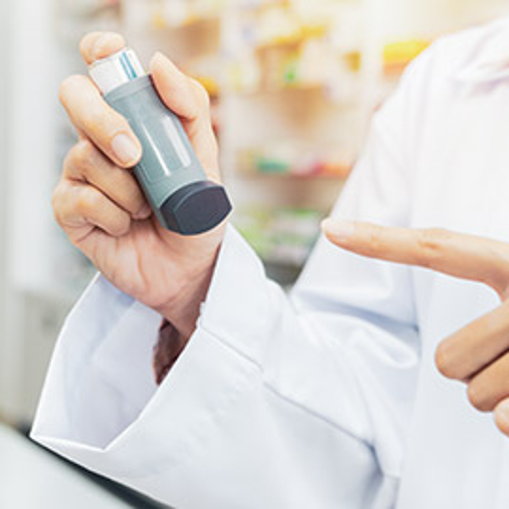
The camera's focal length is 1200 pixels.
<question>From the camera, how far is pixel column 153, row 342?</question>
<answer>approx. 58.1 centimeters</answer>
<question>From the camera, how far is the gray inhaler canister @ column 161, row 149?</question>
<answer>approx. 48.4 centimeters</answer>
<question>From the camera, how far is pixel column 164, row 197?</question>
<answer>approx. 48.1 centimeters</answer>
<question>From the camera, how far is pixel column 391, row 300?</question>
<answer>approx. 63.1 centimeters</answer>
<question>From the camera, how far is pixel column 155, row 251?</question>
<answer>approx. 53.6 centimeters</answer>
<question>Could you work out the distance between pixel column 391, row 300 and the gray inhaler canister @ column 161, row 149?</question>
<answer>approx. 18.3 centimeters</answer>
